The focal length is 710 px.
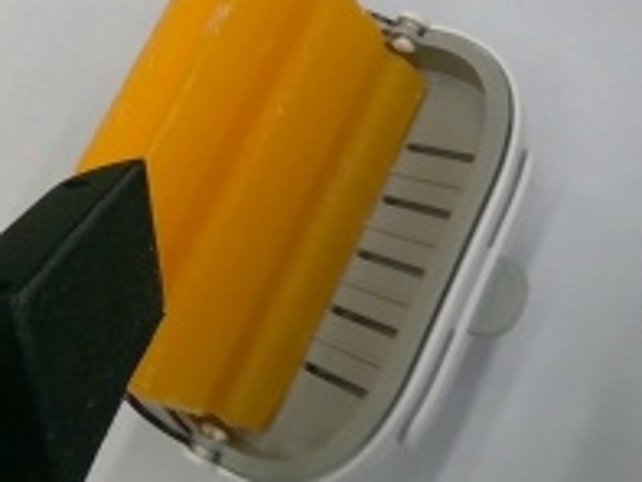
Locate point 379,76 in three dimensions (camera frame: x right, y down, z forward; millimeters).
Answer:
(16, -45, 193)

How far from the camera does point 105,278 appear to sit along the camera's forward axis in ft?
0.29

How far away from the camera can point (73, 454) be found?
81 mm

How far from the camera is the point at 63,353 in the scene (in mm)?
79

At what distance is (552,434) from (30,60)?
0.726ft

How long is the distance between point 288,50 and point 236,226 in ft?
0.15

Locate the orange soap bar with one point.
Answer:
(262,161)

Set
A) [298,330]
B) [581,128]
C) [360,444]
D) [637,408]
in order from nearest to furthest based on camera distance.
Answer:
[360,444]
[298,330]
[637,408]
[581,128]

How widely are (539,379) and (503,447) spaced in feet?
0.08

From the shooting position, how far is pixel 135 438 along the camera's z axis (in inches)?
8.97

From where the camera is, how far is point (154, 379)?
0.17 m

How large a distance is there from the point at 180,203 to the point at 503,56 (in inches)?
5.12

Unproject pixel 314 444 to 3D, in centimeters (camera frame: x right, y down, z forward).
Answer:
(-0.1, 5.1, 17.7)

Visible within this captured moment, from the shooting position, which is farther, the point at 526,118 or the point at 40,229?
the point at 526,118

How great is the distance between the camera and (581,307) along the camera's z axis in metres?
0.22

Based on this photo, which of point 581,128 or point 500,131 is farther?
point 581,128

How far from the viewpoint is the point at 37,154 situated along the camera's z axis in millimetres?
253

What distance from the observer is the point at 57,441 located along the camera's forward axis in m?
0.08
